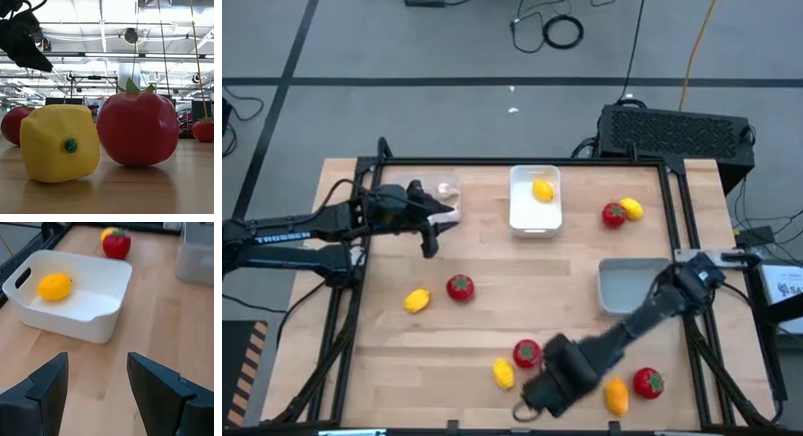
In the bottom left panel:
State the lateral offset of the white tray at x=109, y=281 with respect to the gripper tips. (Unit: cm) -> Right by 4.5 centimetres.
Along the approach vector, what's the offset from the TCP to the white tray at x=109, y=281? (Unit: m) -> Approx. 0.289 metres.
